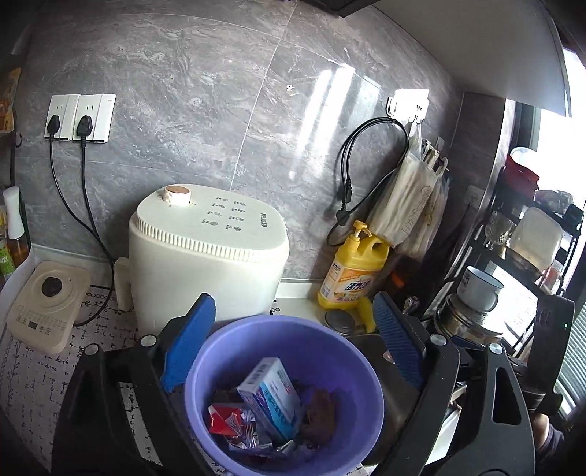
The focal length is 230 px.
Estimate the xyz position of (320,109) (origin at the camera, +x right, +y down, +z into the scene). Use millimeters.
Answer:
(55, -248, 394)

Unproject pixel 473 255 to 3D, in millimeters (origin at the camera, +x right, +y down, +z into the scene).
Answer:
(547, 63, 518)

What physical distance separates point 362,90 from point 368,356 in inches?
26.40

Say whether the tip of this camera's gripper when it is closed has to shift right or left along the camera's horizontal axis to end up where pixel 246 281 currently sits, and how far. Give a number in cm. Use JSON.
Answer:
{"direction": "left", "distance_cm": 4.7}

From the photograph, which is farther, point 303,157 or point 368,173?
point 368,173

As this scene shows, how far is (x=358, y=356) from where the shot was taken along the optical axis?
22.2 cm

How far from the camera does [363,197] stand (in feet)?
1.72

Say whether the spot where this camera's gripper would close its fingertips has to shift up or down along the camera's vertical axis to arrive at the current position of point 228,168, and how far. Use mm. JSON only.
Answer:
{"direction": "up", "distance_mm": 157}

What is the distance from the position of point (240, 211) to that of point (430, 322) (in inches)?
23.18

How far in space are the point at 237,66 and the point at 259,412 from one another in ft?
1.65

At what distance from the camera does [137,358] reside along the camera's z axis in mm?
60

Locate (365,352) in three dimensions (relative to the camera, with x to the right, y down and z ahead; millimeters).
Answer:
(201, 325, 536)

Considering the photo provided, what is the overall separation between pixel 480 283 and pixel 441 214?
0.23 metres

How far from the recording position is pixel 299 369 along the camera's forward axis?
0.27 meters

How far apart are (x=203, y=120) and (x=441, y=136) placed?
0.64 m

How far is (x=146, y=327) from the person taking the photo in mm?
233

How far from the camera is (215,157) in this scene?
1.227ft

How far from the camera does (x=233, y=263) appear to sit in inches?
8.27

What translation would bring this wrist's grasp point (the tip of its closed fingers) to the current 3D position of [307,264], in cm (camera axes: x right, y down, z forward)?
(3.8, 4.0, 43.3)

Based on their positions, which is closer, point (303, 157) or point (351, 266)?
point (303, 157)

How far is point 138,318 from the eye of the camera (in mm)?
237

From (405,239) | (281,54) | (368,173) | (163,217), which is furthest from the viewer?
(405,239)

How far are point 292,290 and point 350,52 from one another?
0.58 meters

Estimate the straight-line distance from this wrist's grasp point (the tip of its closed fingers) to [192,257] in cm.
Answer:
11.5

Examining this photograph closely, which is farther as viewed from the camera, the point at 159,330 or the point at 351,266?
the point at 351,266

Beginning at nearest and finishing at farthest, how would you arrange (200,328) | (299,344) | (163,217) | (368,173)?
1. (200,328)
2. (163,217)
3. (299,344)
4. (368,173)

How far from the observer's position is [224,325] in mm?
234
